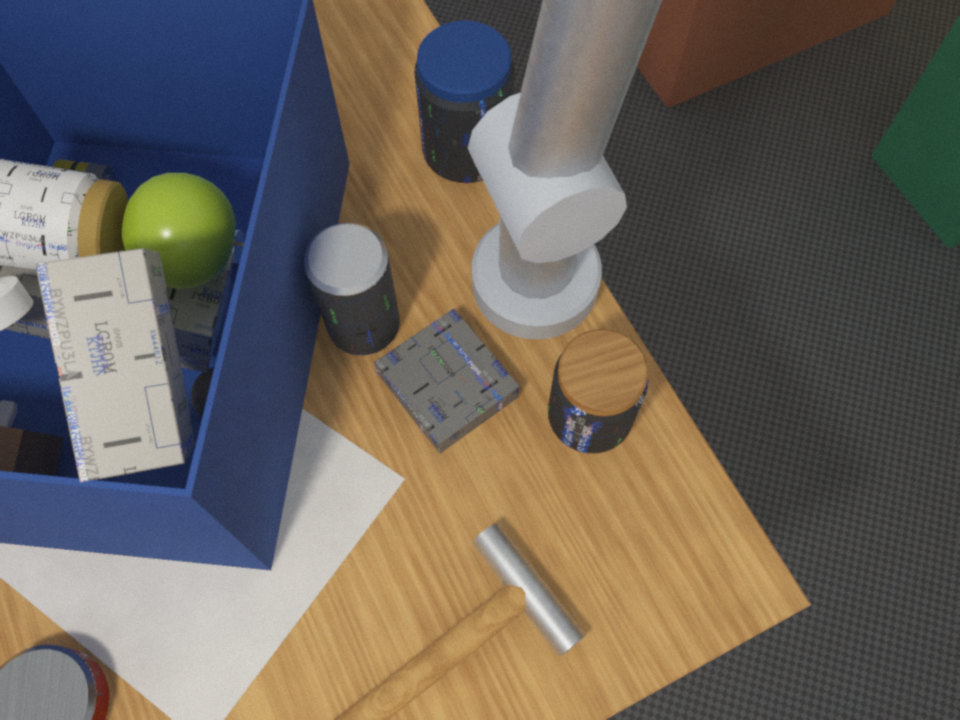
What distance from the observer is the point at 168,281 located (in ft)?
2.146

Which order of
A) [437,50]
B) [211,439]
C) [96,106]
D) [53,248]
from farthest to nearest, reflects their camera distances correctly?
[96,106]
[437,50]
[53,248]
[211,439]

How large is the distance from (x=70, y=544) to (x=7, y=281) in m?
0.215

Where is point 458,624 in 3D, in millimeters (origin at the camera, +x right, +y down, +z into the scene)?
(-16, 203, 699)

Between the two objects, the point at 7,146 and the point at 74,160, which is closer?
the point at 7,146

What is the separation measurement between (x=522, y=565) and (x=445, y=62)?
0.426m

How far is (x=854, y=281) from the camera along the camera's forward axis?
1579mm

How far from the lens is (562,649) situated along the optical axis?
688mm

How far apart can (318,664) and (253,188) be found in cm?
44.9

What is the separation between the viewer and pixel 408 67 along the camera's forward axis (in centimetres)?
94.8

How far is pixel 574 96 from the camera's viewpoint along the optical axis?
0.567 meters

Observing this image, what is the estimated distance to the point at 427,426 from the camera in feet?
2.487

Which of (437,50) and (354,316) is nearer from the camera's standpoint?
(354,316)

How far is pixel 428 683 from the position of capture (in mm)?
682

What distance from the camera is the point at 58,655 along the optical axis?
67.7cm

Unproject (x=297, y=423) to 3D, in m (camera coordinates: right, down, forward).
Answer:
(-0.156, 0.054, 0.779)

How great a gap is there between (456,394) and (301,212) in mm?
196

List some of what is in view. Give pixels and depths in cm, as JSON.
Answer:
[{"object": "jar", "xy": [459, 92], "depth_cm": 77.0}, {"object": "box", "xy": [447, 380], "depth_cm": 77.5}]
